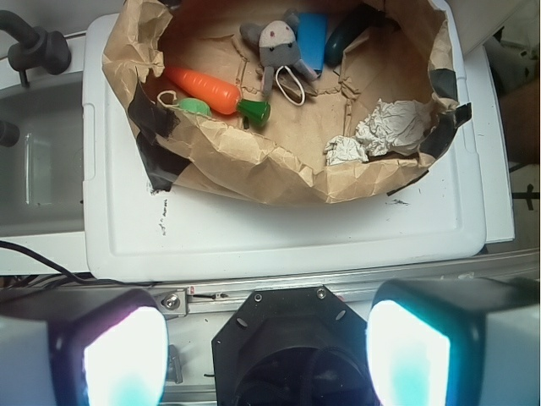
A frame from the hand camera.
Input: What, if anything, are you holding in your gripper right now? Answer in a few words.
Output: Nothing
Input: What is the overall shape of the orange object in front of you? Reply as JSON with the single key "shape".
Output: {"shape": "long and tapered, like a carrot"}
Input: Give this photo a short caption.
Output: Assorted items in a paper bag
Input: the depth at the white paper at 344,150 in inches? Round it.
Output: It's about 11 inches away.
